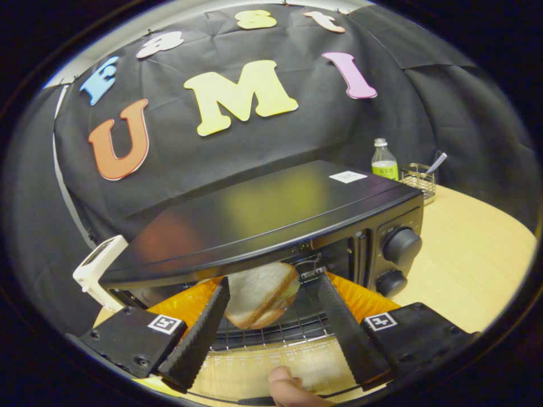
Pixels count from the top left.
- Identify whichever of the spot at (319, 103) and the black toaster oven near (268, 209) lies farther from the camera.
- The spot at (319, 103).
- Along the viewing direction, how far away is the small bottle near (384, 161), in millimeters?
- 338mm.
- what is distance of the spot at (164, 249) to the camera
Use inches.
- 5.8in.
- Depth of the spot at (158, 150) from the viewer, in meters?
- 0.503m.
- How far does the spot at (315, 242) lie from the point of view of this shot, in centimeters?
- 10.8cm.
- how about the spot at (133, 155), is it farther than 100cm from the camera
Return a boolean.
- False
